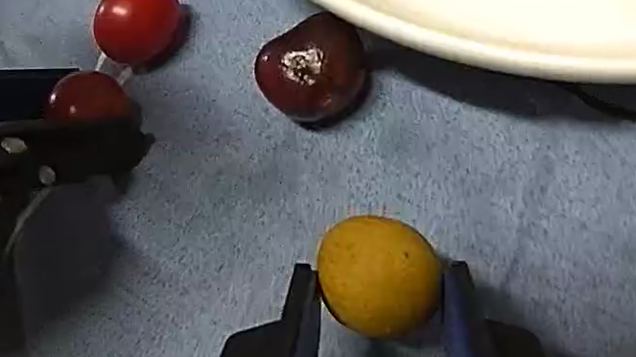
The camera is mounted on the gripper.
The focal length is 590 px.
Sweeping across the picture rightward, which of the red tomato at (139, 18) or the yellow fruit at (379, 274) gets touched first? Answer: the red tomato
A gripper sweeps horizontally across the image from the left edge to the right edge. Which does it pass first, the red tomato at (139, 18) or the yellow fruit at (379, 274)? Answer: the red tomato
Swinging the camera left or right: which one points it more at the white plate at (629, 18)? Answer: right
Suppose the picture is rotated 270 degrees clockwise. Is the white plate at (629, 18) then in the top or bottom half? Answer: top
